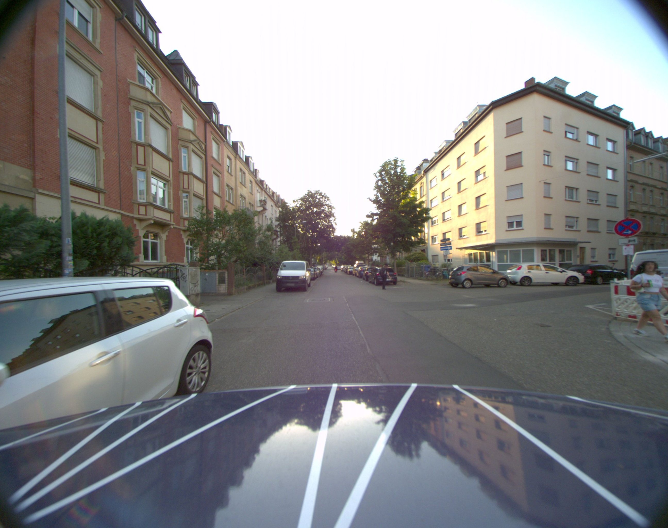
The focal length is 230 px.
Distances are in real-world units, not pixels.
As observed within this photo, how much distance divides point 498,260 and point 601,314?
16.2 m

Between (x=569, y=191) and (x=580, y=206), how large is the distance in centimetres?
211

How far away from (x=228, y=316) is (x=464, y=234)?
90.3ft

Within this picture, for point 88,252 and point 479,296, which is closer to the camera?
point 88,252

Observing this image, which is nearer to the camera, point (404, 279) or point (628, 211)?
point (404, 279)

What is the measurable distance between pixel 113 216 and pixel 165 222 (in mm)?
3149

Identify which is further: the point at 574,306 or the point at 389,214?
the point at 389,214

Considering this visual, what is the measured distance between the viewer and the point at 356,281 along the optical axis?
24.2 meters

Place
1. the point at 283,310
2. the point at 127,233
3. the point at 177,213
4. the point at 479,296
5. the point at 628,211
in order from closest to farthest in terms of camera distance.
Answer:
the point at 127,233
the point at 283,310
the point at 479,296
the point at 177,213
the point at 628,211

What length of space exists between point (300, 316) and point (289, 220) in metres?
36.0

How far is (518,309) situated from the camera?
27.5ft

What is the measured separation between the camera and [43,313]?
1626mm

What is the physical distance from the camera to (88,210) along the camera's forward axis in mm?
10927

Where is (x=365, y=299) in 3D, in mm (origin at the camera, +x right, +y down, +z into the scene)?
(1393, 1528, 11004)

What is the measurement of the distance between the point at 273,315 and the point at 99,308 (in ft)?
20.2

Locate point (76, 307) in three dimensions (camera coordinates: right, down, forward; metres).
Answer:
(-2.02, 0.32, 1.83)

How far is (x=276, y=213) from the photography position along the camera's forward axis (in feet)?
167

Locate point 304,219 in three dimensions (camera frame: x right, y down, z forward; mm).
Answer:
(-5097, -7849, 39002)

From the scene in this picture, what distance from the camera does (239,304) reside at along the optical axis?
1027 cm

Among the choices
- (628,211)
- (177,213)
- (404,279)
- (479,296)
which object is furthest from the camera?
(628,211)

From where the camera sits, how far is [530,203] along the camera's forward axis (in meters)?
20.3

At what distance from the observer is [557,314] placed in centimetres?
754

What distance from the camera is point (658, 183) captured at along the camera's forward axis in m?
29.1
